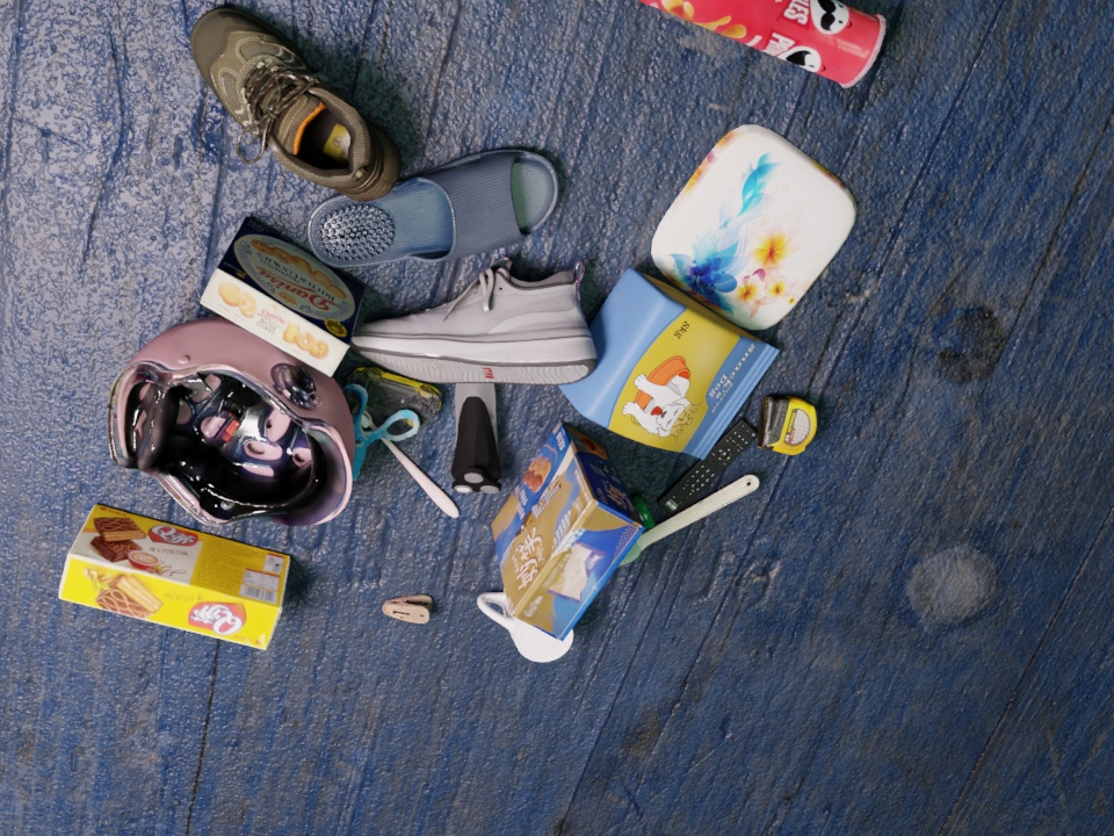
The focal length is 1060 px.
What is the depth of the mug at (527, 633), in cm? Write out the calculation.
Opposite edges: (476, 600), (568, 651)
Actual size across the view ≈ 12.4 cm
Size in pixels = √((568 − 476)² + (651 − 600)²) = 105 px
Distance = focal length × actual size ÷ size in pixels = 1060 × 12.4 ÷ 105 = 125.2 cm
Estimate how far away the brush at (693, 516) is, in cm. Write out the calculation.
Opposite edges: (622, 560), (759, 480)
Actual size across the view ≈ 18.8 cm
Size in pixels = √((759 − 622)² + (560 − 480)²) = 159 px
Distance = focal length × actual size ÷ size in pixels = 1060 × 18.8 ÷ 159 = 125.3 cm
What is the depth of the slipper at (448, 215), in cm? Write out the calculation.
Opposite edges: (313, 253), (559, 177)
Actual size across the view ≈ 26.0 cm
Size in pixels = √((559 − 313)² + (253 − 177)²) = 257 px
Distance = focal length × actual size ÷ size in pixels = 1060 × 26.0 ÷ 257 = 107.2 cm
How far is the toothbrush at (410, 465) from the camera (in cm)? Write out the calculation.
Opposite edges: (359, 418), (458, 516)
Actual size across the view ≈ 15.8 cm
Size in pixels = √((458 − 359)² + (516 − 418)²) = 139 px
Distance = focal length × actual size ÷ size in pixels = 1060 × 15.8 ÷ 139 = 120.5 cm
